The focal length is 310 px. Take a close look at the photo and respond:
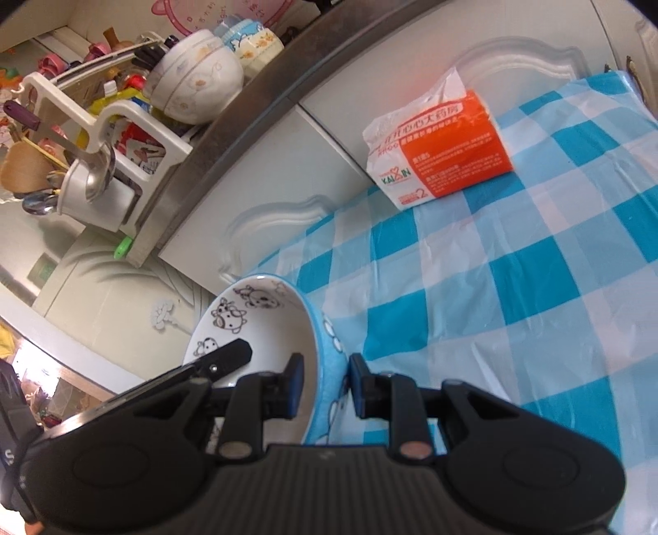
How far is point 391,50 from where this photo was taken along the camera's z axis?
0.793ft

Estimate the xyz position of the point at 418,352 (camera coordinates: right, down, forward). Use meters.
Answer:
(0.063, 0.044, 0.202)

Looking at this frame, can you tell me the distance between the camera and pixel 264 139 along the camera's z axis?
13.34 inches

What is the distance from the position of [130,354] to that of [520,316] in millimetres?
613

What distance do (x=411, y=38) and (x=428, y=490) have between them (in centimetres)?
35.0

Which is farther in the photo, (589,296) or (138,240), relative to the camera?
(138,240)

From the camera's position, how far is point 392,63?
0.254 meters

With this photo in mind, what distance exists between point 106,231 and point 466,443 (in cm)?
69.3

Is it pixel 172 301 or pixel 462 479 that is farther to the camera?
pixel 172 301

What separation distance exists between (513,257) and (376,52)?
24.3cm

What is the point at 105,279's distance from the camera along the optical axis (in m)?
0.501

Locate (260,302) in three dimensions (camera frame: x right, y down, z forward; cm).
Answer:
(-3.9, 0.9, 17.8)

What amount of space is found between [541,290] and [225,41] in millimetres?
505

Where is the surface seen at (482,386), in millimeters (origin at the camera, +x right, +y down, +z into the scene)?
(91, 57, 157)

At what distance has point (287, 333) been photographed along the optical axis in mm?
181

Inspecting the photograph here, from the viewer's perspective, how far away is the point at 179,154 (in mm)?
348

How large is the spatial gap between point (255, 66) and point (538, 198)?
0.418 meters

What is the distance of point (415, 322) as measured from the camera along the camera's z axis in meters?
0.219

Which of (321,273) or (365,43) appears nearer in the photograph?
(365,43)

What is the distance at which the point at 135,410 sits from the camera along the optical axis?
0.067 metres

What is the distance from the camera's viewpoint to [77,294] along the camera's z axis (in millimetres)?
445

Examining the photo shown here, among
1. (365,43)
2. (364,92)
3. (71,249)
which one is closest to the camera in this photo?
(365,43)

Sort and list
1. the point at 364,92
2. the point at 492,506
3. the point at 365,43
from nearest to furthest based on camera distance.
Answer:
the point at 492,506, the point at 365,43, the point at 364,92
